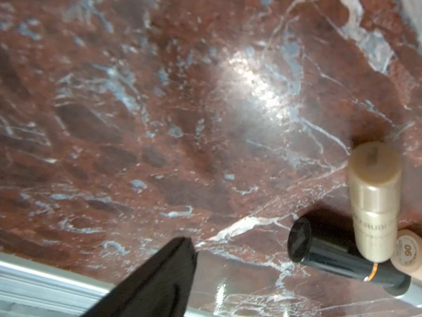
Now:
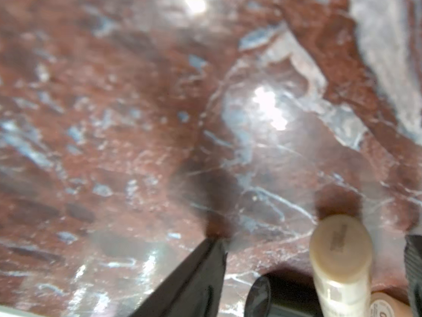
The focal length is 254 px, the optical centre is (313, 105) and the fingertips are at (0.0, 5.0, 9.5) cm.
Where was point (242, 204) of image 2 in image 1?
[289, 137]
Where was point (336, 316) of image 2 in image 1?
[370, 230]
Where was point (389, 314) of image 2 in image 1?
[413, 245]
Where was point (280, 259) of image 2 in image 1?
[317, 196]
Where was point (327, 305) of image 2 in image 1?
[361, 218]
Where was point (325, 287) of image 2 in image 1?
[365, 198]
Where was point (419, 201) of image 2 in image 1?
out of view
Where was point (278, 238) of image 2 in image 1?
[317, 173]
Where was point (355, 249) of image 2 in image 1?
[386, 163]
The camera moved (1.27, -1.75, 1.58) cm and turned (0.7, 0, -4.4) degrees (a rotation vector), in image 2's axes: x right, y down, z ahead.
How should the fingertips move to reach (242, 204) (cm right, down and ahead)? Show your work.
In image 1: (289, 137)
Lens distortion: small
Without the rotation = (289, 137) rotated by (-0.7, 0, 4.4) degrees = (286, 138)
Disparity in y = 138 - 204 = -66 px
Pixels from centre = 138 - 105 = 33 px
Depth = (focal length · move down - pixels from centre · move ahead) / disparity = (254 · (-1.75) - 33 · 1.58) / (-66) = (-444.5 - 52.14) / (-66) = -496.64 / (-66) = 7.5 cm
Right of the camera ≈ -2.1 cm
Down from the camera ≈ 2.7 cm
From the fingertips = (right, down, depth) - fingertips = (-2.1, 2.7, 7.5) - (0.0, 5.0, 9.5) = (-2.1, -2.3, -2.0) cm
Between the fingers? no
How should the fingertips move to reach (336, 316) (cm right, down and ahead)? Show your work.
In image 1: (370, 230)
Lens distortion: small
Without the rotation = (370, 230) rotated by (-0.7, 0, 4.4) degrees = (360, 238)
Disparity in y = 238 - 316 = -78 px
Pixels from centre = 238 - 105 = 133 px
Depth = (focal length · move down - pixels from centre · move ahead) / disparity = (254 · (-1.75) - 133 · 1.58) / (-78) = (-444.5 - 210.14) / (-78) = -654.64 / (-78) = 8.4 cm
Right of the camera ≈ 0.8 cm
Down from the camera ≈ 6.5 cm
From the fingertips = (right, down, depth) - fingertips = (0.8, 6.5, 8.4) - (0.0, 5.0, 9.5) = (0.8, 1.5, -1.1) cm
Between the fingers? yes
